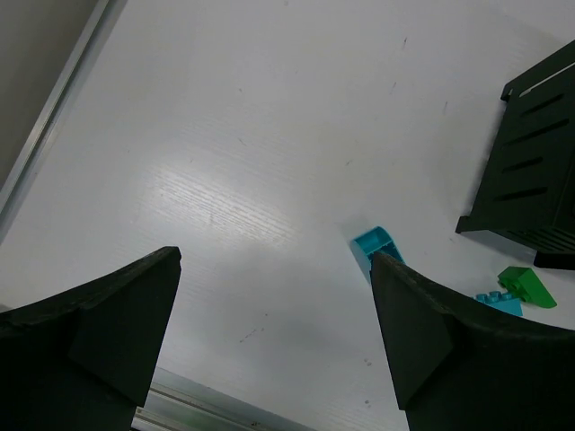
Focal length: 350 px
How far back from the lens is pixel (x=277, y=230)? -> 37.2 centimetres
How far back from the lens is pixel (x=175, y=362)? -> 35.3 centimetres
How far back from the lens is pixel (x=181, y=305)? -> 35.8 centimetres
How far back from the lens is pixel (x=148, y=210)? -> 36.3 centimetres
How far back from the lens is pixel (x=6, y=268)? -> 34.7 centimetres
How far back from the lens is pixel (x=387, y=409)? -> 36.7 centimetres
